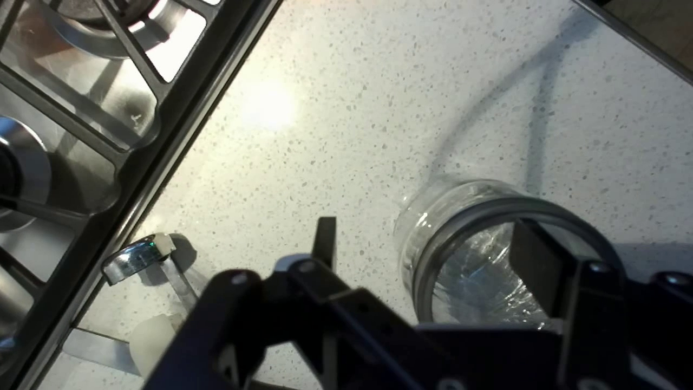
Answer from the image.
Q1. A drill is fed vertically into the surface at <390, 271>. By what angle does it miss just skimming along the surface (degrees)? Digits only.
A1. 90

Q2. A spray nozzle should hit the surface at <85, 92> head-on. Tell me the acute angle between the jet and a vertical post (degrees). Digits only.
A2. 1

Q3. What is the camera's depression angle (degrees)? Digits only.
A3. 82

